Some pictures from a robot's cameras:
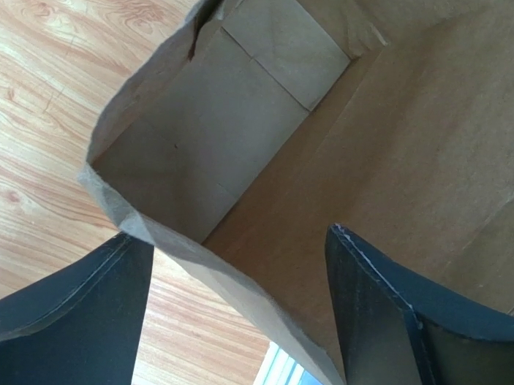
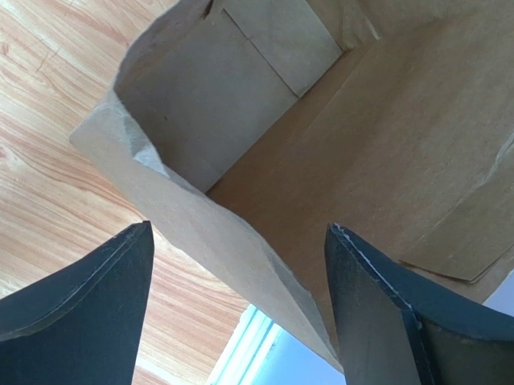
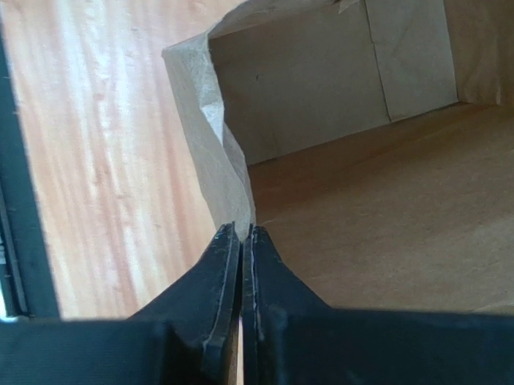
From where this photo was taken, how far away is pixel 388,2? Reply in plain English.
Pixel 388,2 sits 442 mm from the camera.
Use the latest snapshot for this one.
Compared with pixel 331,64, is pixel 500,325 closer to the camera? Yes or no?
Yes
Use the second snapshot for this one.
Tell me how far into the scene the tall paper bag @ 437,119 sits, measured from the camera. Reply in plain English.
Looking through the camera, the tall paper bag @ 437,119 is about 269 mm away.
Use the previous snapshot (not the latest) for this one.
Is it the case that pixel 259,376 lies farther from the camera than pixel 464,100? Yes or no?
Yes
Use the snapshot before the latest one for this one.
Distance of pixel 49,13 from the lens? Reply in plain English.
In camera coordinates, pixel 49,13 has a depth of 382 mm.
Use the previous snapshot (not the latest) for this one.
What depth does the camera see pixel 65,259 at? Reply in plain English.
The range from the camera to pixel 65,259 is 398 mm.
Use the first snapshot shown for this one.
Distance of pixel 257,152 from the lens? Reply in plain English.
From the lens, pixel 257,152 is about 440 mm away.
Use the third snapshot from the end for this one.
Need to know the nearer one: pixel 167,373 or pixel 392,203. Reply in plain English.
Depth-wise, of pixel 167,373 and pixel 392,203, the nearer is pixel 392,203.
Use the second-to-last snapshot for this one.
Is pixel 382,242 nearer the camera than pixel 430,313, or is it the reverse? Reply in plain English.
Looking at pixel 382,242 and pixel 430,313, the camera sits closer to pixel 430,313.
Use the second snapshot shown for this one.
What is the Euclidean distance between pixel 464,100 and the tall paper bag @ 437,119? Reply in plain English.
The Euclidean distance from pixel 464,100 to the tall paper bag @ 437,119 measures 17 mm.
